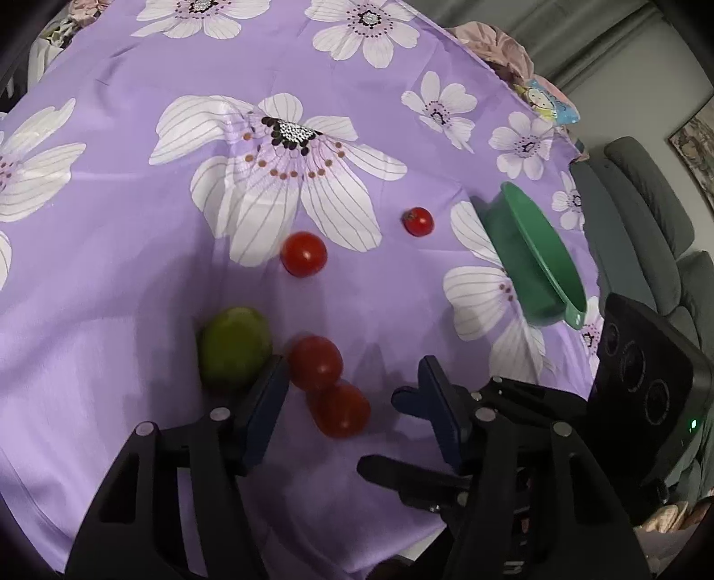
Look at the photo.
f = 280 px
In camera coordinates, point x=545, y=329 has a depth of 341 mm.
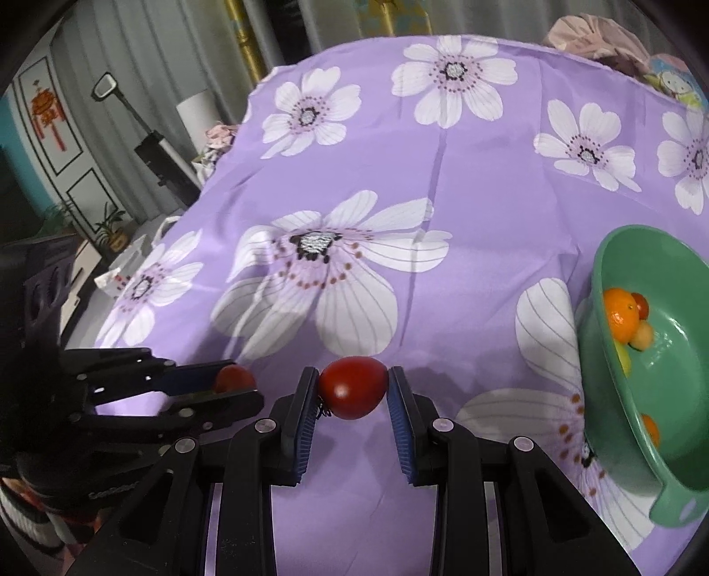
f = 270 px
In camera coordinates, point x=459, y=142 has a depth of 378 mm.
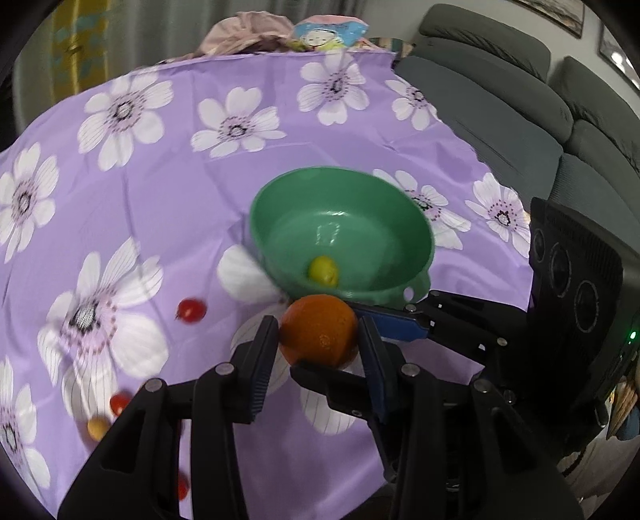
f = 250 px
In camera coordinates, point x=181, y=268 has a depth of 247 mm.
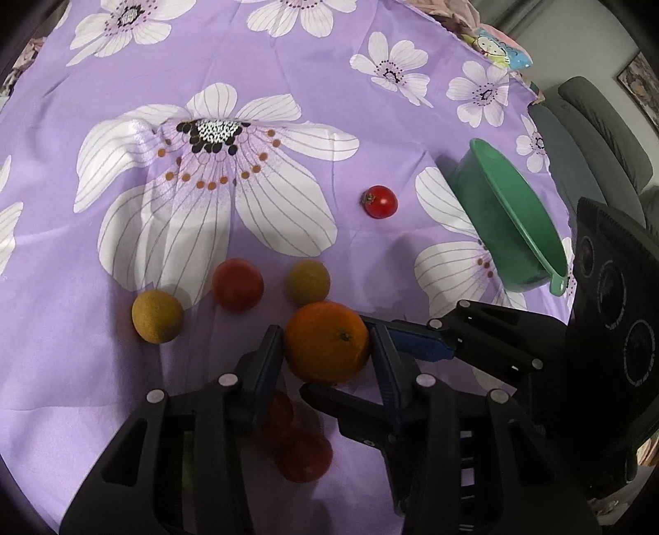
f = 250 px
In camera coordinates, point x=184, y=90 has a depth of 184 mm.
